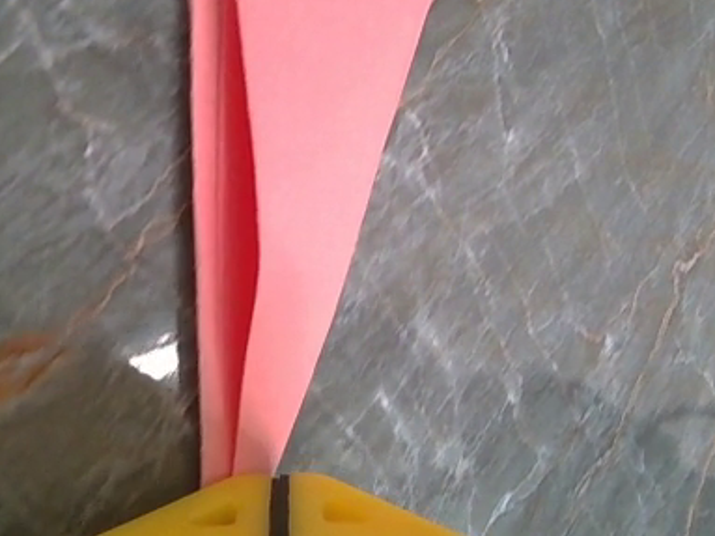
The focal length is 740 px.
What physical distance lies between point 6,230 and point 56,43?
0.019 metres

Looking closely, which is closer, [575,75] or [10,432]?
[10,432]

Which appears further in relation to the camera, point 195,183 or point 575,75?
point 575,75

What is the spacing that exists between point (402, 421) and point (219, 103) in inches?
2.30

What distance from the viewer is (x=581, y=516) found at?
0.167 metres

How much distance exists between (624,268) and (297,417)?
3.67 inches

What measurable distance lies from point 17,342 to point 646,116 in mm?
136

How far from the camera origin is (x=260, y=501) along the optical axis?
8.2 cm

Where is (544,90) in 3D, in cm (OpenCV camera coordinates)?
(3.2, -3.1, 13.1)

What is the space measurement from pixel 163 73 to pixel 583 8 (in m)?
0.089

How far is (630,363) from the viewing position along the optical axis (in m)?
0.172

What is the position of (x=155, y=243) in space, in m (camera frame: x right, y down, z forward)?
(-0.022, -0.003, 0.079)

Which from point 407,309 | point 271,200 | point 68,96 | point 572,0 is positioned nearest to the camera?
point 68,96

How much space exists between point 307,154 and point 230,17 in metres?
0.020

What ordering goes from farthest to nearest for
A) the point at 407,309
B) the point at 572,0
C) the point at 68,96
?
the point at 572,0 → the point at 407,309 → the point at 68,96

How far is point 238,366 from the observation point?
0.089 m

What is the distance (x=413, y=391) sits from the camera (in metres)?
0.117

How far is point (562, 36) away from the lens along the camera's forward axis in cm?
13.2

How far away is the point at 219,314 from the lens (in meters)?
0.086

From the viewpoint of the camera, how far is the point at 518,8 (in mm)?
122

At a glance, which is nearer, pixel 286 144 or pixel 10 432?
pixel 10 432

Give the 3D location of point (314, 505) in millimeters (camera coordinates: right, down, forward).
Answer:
(-5, 26, 82)

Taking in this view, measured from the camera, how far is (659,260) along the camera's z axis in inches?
6.92
